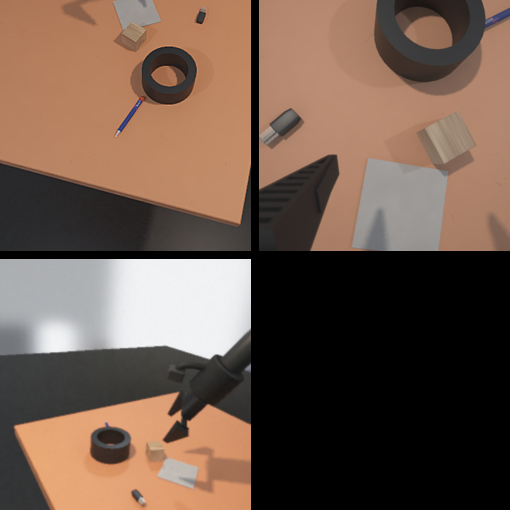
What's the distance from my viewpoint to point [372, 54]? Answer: 27.0 centimeters.
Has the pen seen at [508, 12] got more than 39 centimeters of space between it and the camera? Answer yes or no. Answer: No.
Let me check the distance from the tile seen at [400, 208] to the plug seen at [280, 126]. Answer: 14.2 centimeters.
